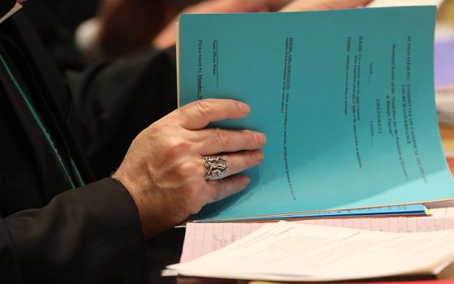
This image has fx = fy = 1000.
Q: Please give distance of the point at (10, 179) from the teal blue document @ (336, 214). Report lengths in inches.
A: 15.3 in
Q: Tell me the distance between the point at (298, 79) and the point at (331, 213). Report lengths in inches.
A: 6.1 in
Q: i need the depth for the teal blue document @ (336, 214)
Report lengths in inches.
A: 43.3 in
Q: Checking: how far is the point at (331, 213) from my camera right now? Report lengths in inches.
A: 43.5 in
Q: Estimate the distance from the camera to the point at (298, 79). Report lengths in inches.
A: 44.2 in
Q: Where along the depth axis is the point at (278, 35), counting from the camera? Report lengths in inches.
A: 43.1 in
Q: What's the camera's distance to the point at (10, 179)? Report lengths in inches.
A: 46.7 in
